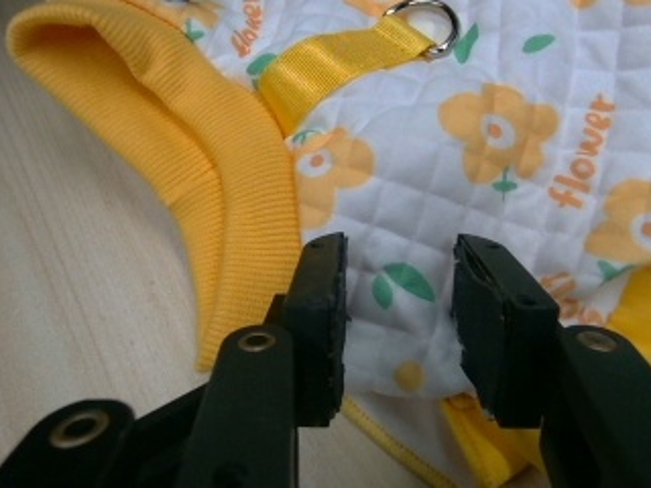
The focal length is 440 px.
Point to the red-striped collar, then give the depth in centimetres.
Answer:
no red-striped collar in view
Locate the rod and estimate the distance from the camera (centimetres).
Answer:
no rod in view
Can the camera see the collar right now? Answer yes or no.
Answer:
yes
